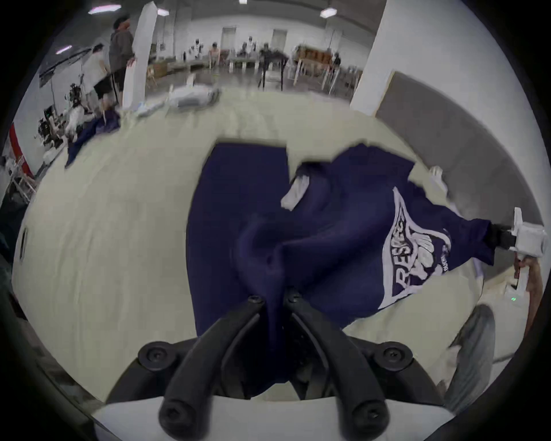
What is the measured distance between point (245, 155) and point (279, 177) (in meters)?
0.09

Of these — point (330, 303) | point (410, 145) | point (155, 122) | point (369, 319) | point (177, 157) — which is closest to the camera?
point (330, 303)

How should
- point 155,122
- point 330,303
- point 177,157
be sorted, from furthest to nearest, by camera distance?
point 155,122
point 177,157
point 330,303

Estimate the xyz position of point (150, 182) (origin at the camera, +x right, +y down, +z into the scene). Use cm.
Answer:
(-22.6, -6.9, 23.3)

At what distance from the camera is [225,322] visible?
2.69 inches

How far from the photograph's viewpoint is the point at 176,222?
20.4 centimetres

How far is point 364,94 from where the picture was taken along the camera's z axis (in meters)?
0.90

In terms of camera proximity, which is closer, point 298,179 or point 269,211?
point 269,211

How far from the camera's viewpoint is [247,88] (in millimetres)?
629

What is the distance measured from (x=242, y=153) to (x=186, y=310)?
278 mm

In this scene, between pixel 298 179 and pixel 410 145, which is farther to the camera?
pixel 410 145

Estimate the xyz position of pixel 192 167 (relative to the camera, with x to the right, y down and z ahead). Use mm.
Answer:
(-153, -98, 264)

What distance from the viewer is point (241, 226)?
0.20m

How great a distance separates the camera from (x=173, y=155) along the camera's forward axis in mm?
278

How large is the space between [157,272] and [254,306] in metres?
0.16

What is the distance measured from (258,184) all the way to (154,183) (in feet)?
0.62

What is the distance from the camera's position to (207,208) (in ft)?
0.70

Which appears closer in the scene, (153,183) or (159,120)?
(153,183)

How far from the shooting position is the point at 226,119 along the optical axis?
1.271 feet

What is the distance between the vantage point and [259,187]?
0.24 metres

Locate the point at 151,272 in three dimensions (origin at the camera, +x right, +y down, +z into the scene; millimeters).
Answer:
(-157, 65, 161)

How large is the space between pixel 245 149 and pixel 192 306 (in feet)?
0.94

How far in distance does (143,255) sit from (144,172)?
0.18m
